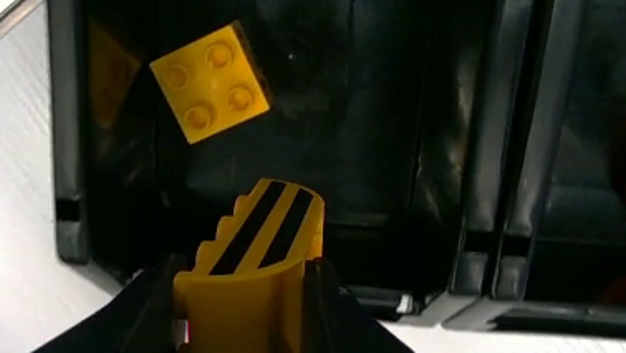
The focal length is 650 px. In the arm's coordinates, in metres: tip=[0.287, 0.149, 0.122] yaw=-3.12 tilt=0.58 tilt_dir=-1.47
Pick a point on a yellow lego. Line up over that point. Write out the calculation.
Yellow lego: pixel (209, 83)
Spot straight below the gripper: (236, 270)
Gap right in the picture ≈ -0.016 m
Gap up in the picture ≈ 0.031 m
Picture right, in the arm's axes = (cos(yaw), sin(yaw)) = (cos(-3.12), sin(-3.12)) = (-1.000, -0.022)
Picture up, in the arm's axes = (-sin(yaw), cos(yaw)) = (0.022, -1.000)
Move = gap right × picture right + gap up × picture up = -0.016 × (-1.000, -0.022) + 0.031 × (0.022, -1.000) = (0.017, -0.031) m
New position = tip + move = (0.287, 0.149) + (0.017, -0.031) = (0.304, 0.118) m
Length of the move = √(0.017² + (-0.031)²) = 0.035 m
Lined up before moving (within 0.02 m)? 0.035 ≥ 0.02, so no
